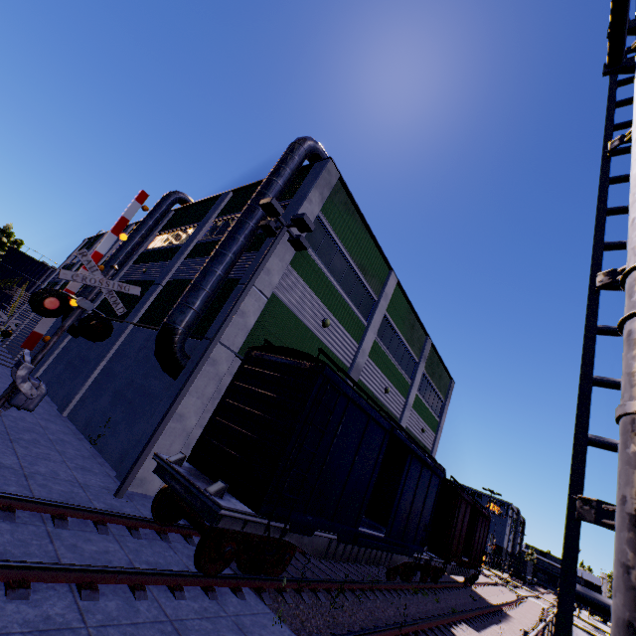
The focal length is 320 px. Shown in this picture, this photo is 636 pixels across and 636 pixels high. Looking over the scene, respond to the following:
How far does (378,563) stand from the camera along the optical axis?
10.9 meters

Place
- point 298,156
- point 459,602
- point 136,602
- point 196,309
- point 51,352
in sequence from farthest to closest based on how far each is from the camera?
1. point 51,352
2. point 459,602
3. point 298,156
4. point 196,309
5. point 136,602

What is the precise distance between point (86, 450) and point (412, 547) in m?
12.7

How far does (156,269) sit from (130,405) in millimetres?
10234

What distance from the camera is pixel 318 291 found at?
49.6 ft

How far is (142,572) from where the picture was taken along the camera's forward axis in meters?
5.15

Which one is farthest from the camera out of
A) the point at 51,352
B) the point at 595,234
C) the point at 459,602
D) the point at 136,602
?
the point at 51,352

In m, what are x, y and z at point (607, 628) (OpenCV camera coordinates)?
(48.22, 51.70, 52.94)

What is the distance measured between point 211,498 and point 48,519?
9.49ft

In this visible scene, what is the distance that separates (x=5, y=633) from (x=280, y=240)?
11.6 meters

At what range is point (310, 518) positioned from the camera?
7.62m

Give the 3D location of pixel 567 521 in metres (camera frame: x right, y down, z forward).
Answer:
(1.64, 1.33, 2.08)

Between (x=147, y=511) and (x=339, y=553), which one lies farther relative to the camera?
(x=339, y=553)

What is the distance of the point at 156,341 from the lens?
35.3ft

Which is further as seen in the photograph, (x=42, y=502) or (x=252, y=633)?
(x=42, y=502)

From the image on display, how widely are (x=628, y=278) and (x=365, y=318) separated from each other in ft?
53.6

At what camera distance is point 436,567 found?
15828mm

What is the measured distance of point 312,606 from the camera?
763 cm

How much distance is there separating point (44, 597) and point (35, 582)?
32 centimetres

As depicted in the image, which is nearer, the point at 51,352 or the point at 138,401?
the point at 138,401

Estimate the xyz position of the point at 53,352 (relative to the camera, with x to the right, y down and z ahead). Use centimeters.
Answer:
(-1692, 219, 2031)

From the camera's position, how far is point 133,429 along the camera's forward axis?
11.0 meters

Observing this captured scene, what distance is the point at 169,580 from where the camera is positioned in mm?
5484
